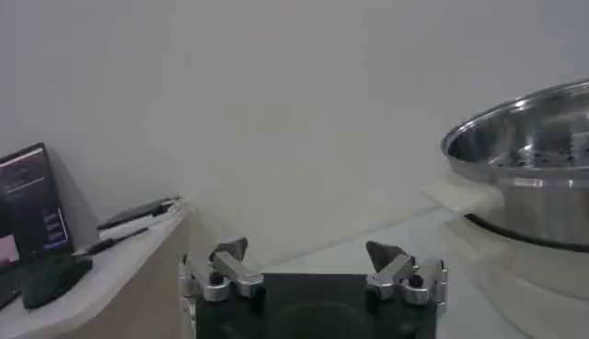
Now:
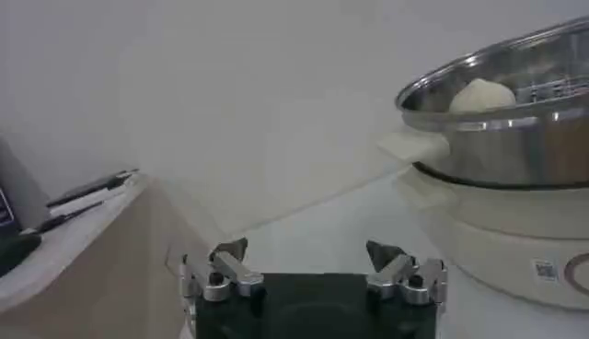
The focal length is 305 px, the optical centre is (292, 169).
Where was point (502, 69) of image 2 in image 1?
[556, 113]
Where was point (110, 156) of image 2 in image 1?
[157, 183]
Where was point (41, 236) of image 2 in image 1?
[93, 259]
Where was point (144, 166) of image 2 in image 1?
[187, 192]
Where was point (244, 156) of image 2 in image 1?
[281, 188]
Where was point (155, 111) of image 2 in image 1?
[200, 143]
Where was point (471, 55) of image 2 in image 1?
[521, 99]
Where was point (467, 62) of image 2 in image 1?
[517, 106]
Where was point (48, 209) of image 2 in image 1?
[98, 232]
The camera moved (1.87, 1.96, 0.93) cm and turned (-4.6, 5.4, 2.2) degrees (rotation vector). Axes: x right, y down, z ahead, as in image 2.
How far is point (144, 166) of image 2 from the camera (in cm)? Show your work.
In image 1: (187, 192)
Lens distortion: small
Corrected for the turn = (187, 192) rotated by (4.6, -5.4, -2.2) degrees = (155, 173)
Shift in x = 155 − 144 = 11 px
Pixels from centre = 155 − 292 = -137 px
Depth = (focal length × move right − pixels from centre × move ahead) ÷ shift = (305 × 1.87 − (-137) × 0.93) ÷ 11 = (570.35 − (-127.41)) ÷ 11 = 697.76 ÷ 11 = 63.4 cm
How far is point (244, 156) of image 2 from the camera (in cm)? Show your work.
In image 1: (281, 188)
Lens distortion: small
Corrected for the turn = (281, 188) rotated by (4.6, -5.4, -2.2) degrees = (252, 164)
Shift in x = 252 − 244 = 8 px, too small to triangulate
Depth by eye ≈ 66.4 cm
